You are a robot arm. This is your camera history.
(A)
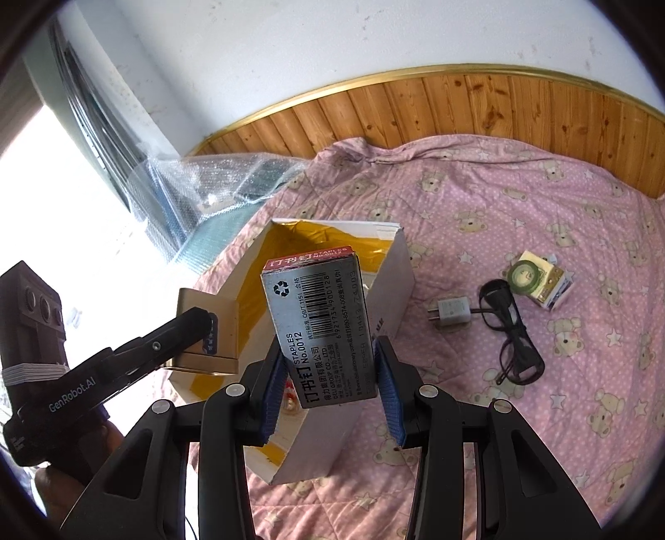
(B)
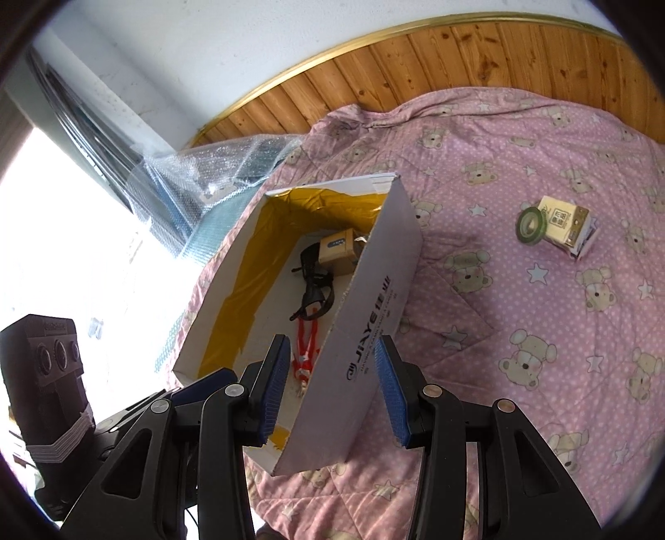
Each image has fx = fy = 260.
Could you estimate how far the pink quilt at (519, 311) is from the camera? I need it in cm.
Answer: roughly 22.4cm
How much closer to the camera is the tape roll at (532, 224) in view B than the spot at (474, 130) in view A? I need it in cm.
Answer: 19.7cm
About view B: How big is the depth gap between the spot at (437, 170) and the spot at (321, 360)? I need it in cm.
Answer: roughly 20.5cm
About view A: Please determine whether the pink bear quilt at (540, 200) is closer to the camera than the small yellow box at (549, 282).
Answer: nope
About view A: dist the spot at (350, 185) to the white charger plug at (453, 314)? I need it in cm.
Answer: roughly 39.7cm
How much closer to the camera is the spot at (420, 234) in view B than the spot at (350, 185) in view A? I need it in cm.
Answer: 26.0cm
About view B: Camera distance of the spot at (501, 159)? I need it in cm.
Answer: roughly 32.6cm
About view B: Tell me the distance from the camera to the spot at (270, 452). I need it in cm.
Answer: roughly 18.7cm
